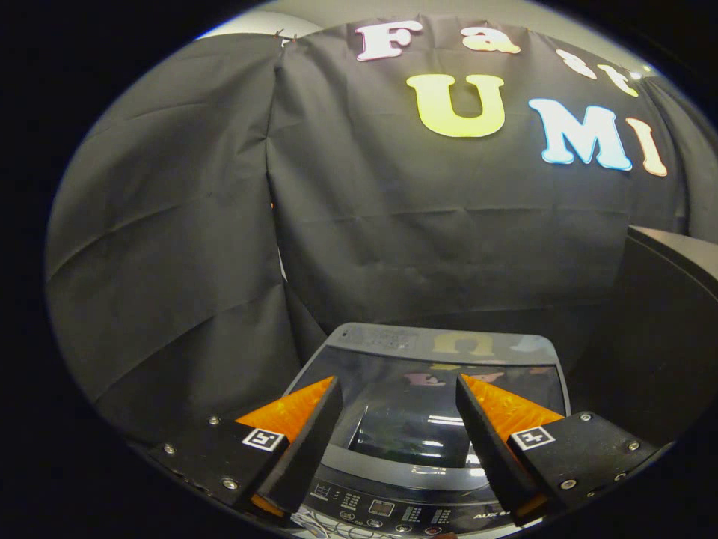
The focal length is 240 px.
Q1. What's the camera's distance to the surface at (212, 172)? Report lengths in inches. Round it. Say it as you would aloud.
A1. twenty-one inches

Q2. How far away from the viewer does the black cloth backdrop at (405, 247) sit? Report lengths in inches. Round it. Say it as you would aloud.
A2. twenty-nine inches

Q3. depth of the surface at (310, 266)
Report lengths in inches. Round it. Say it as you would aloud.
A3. twenty-nine inches

